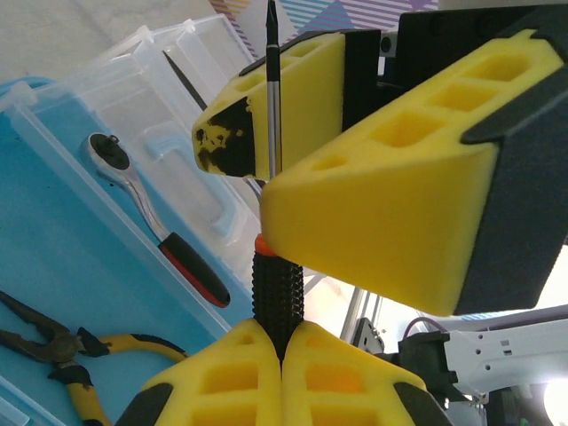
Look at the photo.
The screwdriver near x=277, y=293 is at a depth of 3 inches.
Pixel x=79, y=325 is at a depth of 10 inches.
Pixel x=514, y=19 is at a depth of 4 inches.
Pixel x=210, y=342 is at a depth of 13 inches.
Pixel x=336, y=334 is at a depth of 20 inches.
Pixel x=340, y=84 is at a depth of 5 inches.
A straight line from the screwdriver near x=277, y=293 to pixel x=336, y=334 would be 18 inches long.
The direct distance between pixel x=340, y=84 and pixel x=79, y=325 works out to 10 inches.
